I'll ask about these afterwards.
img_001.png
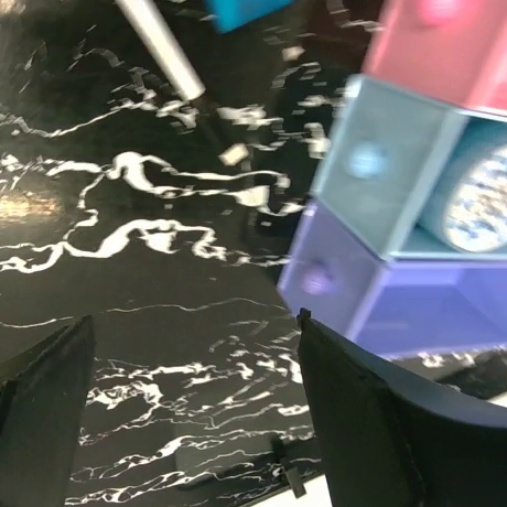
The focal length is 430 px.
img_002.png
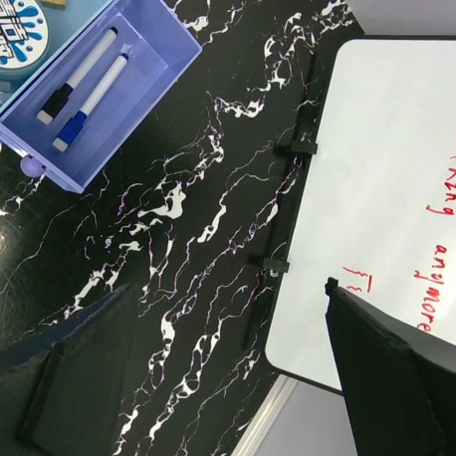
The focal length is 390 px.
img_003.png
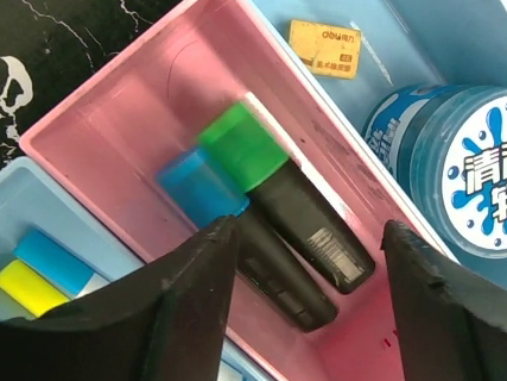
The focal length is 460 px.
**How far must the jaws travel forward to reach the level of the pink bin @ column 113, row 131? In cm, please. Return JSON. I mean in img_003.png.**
{"value_cm": 5.2}

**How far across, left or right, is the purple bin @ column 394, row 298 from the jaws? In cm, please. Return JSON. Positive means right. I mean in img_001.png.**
{"right_cm": 14.9}

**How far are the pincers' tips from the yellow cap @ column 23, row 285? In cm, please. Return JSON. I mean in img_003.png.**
{"value_cm": 12.6}

